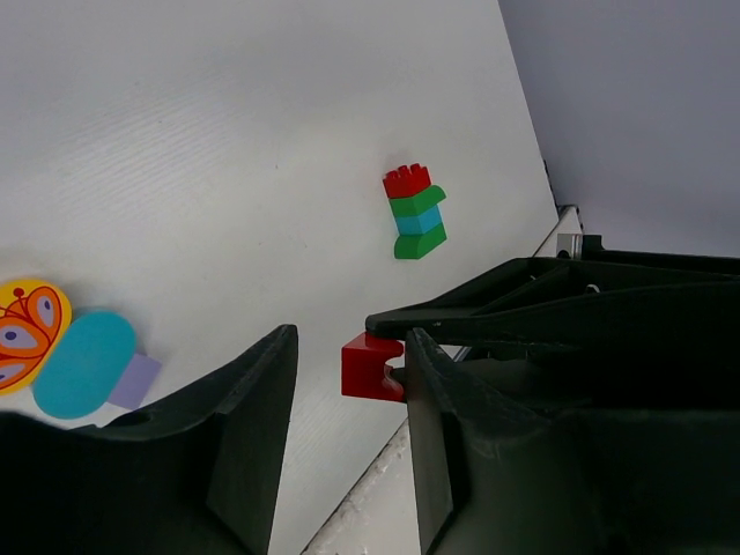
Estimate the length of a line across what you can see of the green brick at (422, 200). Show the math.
True size ≈ 5.4 cm
Edges: (392, 211), (444, 193)
Apparent size = √((444 − 392)² + (211 − 193)²) = 55 px
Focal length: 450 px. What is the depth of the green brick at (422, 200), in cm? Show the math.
Distance from the camera = focal length × true size / apparent size = 450 × 5.4 / 55 = 44.2 cm
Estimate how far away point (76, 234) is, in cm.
26.9
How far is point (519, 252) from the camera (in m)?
0.608
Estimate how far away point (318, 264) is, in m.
0.389
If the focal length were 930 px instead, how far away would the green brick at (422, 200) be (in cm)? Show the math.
Distance from the camera = focal length × true size / apparent size = 930 × 5.4 / 55 = 91.3 cm
